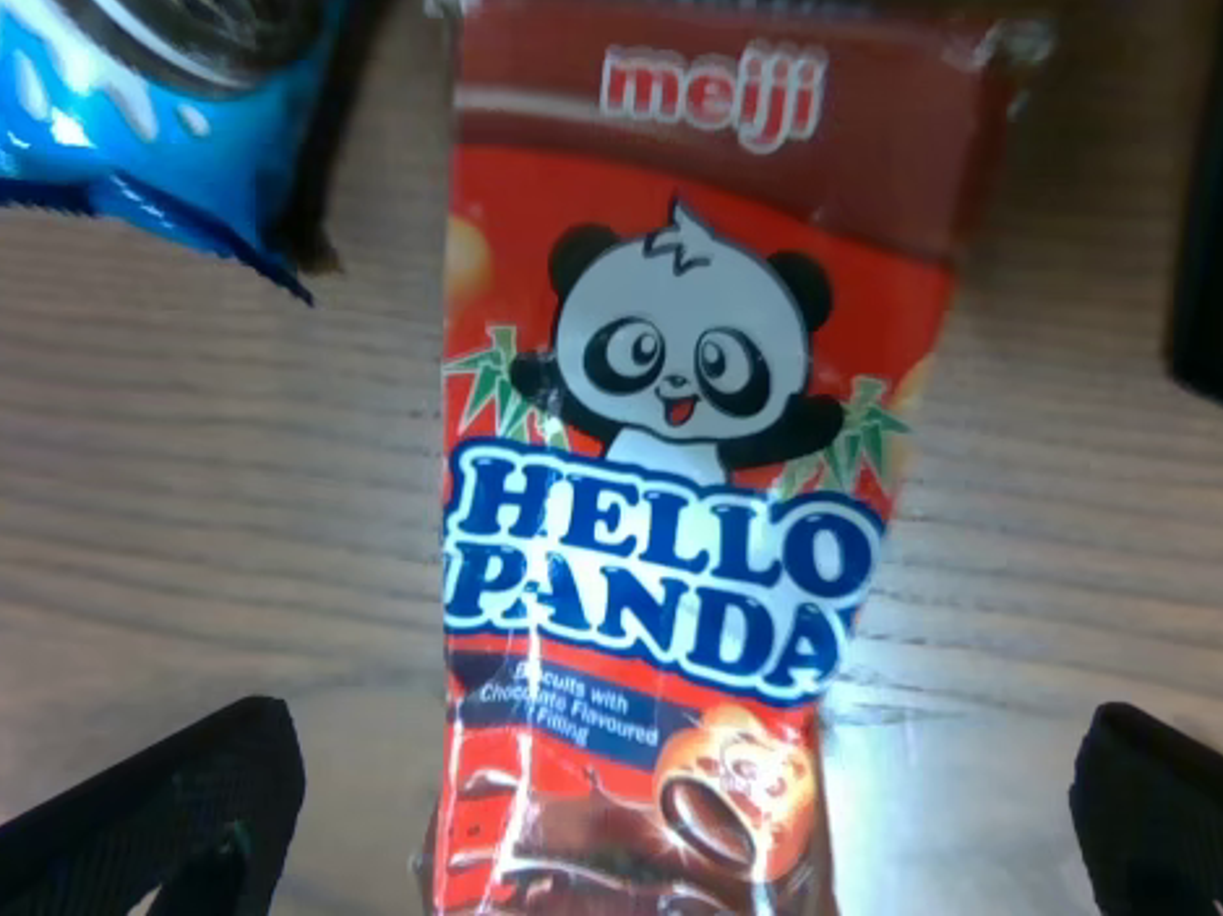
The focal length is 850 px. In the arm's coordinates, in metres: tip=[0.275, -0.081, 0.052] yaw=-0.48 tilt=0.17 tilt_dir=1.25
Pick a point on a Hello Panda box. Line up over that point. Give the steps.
Hello Panda box: pixel (728, 147)
Going straight down, the gripper lands at: (675, 677)
Gap right in the image ≈ 0.005 m
Gap up in the image ≈ 0.064 m
Image right, in the arm's axes = (cos(yaw), sin(yaw)) = (cos(-0.48), sin(-0.48)) = (0.887, -0.462)
Image up, in the arm's axes = (-sin(yaw), cos(yaw)) = (0.462, 0.887)
Move = gap right × image right + gap up × image up = 0.005 × (0.887, -0.462) + 0.064 × (0.462, 0.887) = (0.034, 0.054) m
Target = tip + move = (0.275, -0.081) + (0.034, 0.054) = (0.309, -0.027) m
Distance to move = √(0.034² + 0.054²) = 0.064 m
Lined up already (within 0.02 m)? 0.064 ≥ 0.02, so no
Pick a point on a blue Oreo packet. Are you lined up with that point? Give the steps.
Blue Oreo packet: pixel (113, 92)
Going straight down, the gripper lands at: (675, 677)
Gap right in the image ≈ -0.067 m
Gap up in the image ≈ 0.071 m
Image right, in the arm's axes = (cos(yaw), sin(yaw)) = (cos(-0.48), sin(-0.48)) = (0.887, -0.462)
Image up, in the arm's axes = (-sin(yaw), cos(yaw)) = (0.462, 0.887)
Move = gap right × image right + gap up × image up = -0.067 × (0.887, -0.462) + 0.071 × (0.462, 0.887) = (-0.027, 0.094) m
Target = tip + move = (0.275, -0.081) + (-0.027, 0.094) = (0.248, 0.013) m
Distance to move = √((-0.027)² + 0.094²) = 0.098 m
Lined up (within 0.02 m)? 0.098 ≥ 0.02, so no
